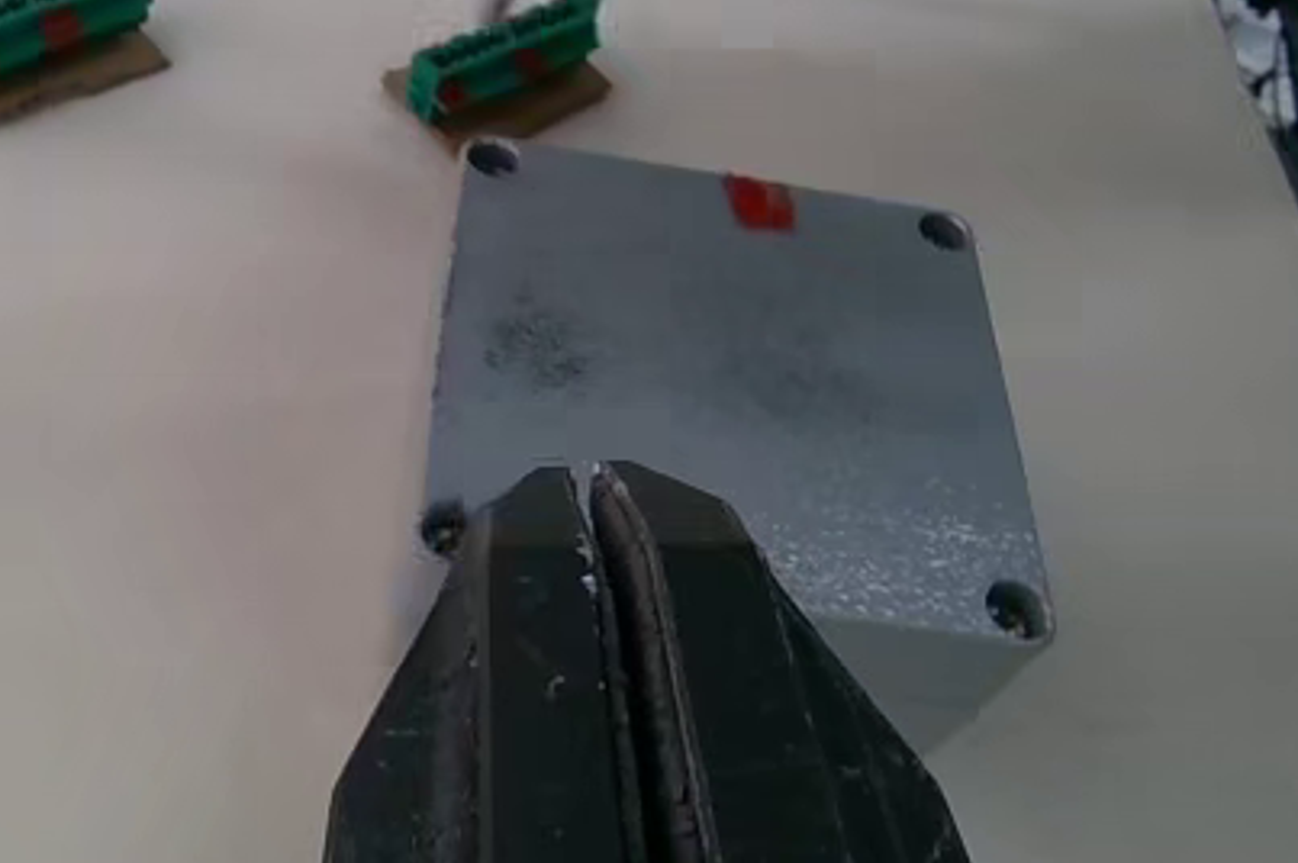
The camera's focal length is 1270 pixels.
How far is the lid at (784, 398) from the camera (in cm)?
16.0
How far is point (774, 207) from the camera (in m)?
0.168
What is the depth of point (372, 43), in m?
0.261
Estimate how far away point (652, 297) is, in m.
0.162
